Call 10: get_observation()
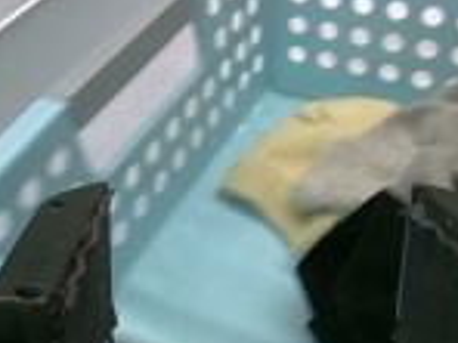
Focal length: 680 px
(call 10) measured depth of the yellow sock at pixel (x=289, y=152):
28.5 centimeters.
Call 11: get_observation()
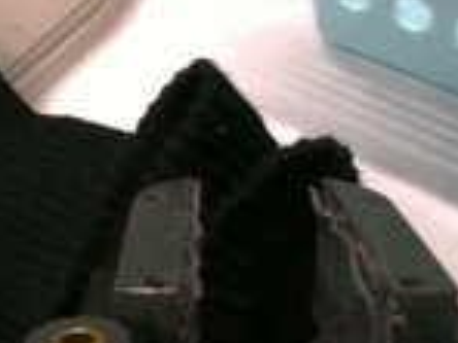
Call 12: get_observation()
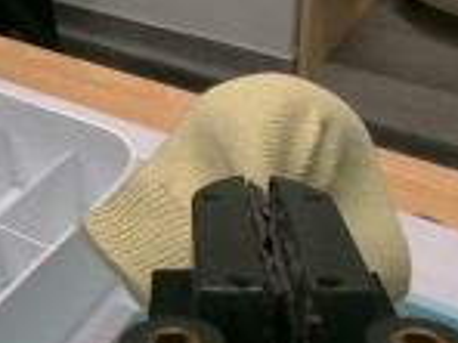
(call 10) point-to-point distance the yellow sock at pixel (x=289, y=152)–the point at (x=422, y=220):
19.0 centimeters.
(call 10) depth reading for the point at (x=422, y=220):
9.5 centimeters.
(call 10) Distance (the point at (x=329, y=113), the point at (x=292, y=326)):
9.9 centimeters.
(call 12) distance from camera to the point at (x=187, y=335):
7.0 centimeters.
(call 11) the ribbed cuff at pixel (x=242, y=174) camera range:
10.1 centimeters.
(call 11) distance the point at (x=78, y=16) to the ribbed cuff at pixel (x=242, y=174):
11.2 centimeters.
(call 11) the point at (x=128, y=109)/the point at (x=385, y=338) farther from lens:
The point at (x=128, y=109).
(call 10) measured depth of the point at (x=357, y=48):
30.9 centimeters.
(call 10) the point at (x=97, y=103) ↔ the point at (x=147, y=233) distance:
6.3 centimeters.
